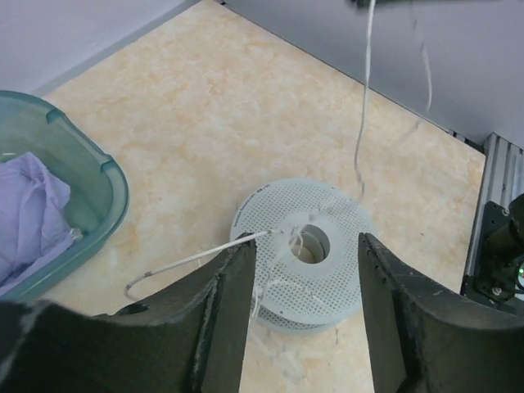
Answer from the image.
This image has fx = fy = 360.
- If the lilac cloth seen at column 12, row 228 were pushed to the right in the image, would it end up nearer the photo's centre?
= yes
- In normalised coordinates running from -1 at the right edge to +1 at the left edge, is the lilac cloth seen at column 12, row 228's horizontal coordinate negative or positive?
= positive
